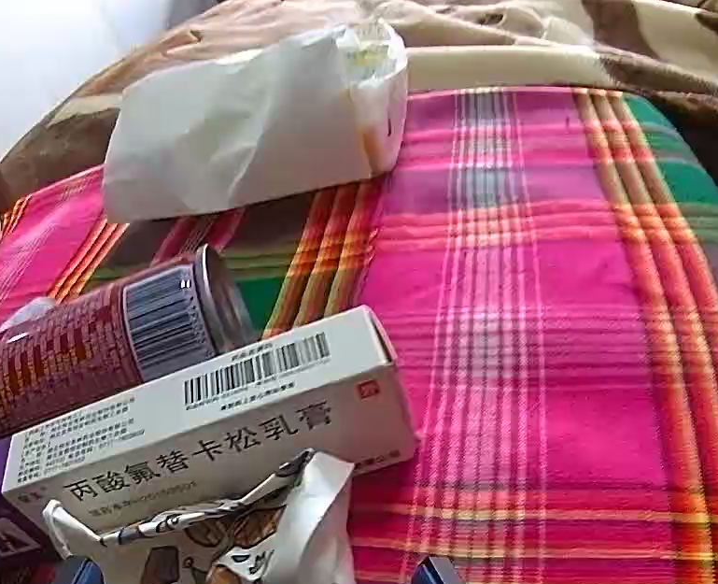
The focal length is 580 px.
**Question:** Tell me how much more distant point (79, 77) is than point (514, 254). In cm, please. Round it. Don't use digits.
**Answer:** one hundred thirty-three centimetres

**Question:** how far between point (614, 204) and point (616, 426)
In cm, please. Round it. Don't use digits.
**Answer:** eleven centimetres

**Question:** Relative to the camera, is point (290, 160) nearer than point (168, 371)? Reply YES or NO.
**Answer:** NO

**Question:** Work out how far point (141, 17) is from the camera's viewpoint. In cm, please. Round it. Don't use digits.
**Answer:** one hundred seventy-eight centimetres

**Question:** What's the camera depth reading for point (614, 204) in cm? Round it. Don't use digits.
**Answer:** twenty-one centimetres

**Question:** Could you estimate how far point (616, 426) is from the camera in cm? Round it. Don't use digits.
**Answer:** fourteen centimetres

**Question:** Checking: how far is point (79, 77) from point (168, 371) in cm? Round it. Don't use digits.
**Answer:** one hundred seventy-three centimetres

